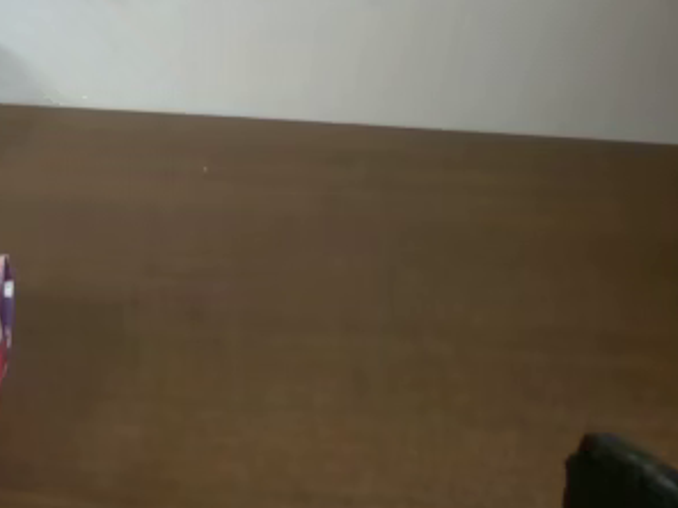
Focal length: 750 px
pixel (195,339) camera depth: 14.7 inches
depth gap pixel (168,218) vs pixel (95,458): 6.6 inches
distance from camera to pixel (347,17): 22.9 inches
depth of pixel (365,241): 18.9 inches
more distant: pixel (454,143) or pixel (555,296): Pixel (454,143)
